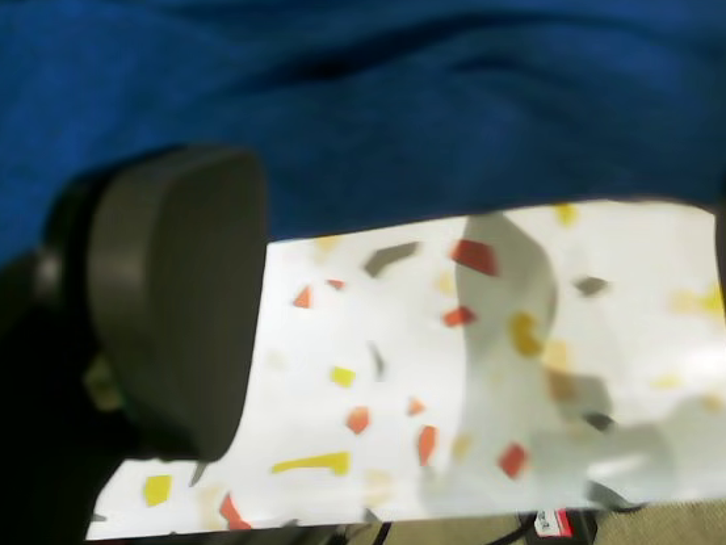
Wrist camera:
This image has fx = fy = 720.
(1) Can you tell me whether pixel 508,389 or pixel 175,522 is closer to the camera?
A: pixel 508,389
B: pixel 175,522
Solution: A
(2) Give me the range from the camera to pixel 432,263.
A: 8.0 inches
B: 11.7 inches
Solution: A
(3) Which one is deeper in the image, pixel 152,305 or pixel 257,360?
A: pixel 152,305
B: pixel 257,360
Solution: B
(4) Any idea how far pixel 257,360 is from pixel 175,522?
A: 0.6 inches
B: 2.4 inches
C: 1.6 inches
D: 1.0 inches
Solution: B
